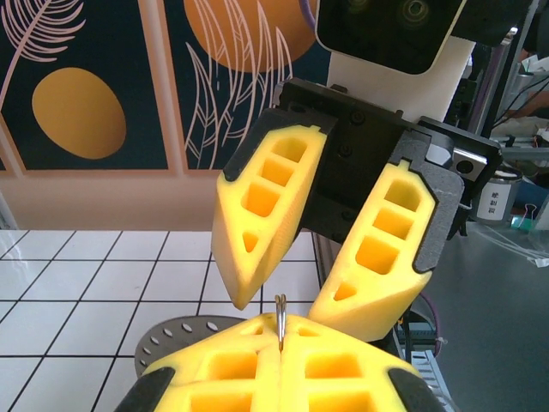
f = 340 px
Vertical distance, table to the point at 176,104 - 9.6 inches
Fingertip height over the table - 13.6 inches
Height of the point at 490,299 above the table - 0.0 inches
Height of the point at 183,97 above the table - 10.0 inches
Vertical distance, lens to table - 16.8 inches
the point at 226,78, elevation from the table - 11.4 inches
